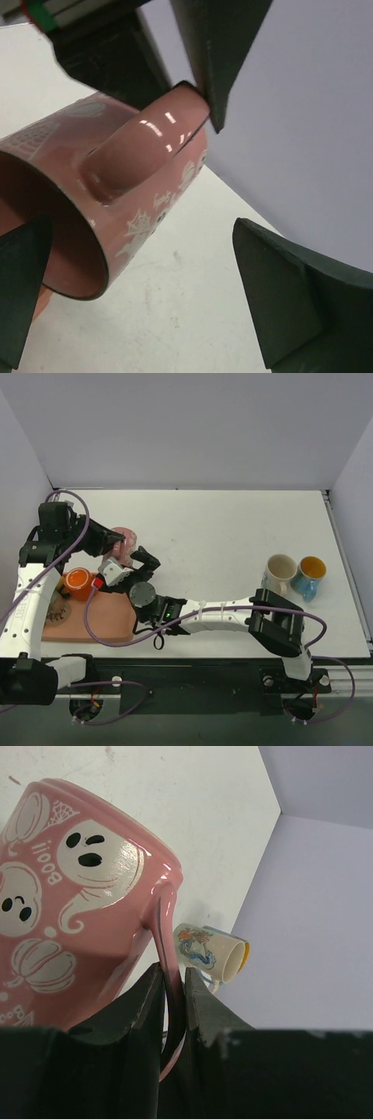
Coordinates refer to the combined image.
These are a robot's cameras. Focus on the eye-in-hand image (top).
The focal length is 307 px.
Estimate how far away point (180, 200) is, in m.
0.541
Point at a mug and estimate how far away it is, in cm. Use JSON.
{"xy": [96, 187], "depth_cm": 11.0}
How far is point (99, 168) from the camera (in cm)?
10.4
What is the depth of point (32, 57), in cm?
53.7
